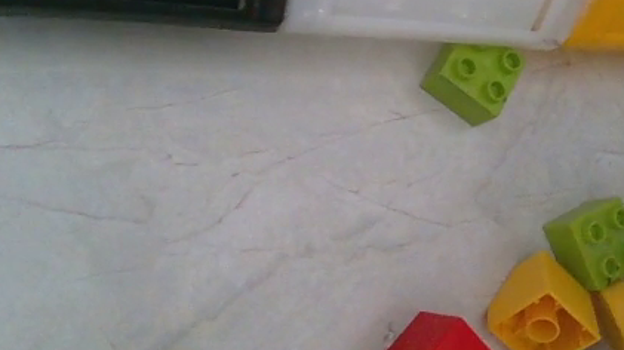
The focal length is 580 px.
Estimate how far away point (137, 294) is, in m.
0.20
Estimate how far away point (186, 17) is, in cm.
19.6
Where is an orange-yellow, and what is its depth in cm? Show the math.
Location: (544, 312)
Opposite edges: (510, 349), (577, 282)
Span in pixels = sqrt((577 - 510)^2 + (349 - 282)^2) = 95 px
True span: about 4.0 cm
Distance from the camera = focal length * true span / span in pixels = 580 * 4.0 / 95 = 24.4 cm
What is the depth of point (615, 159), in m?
0.29
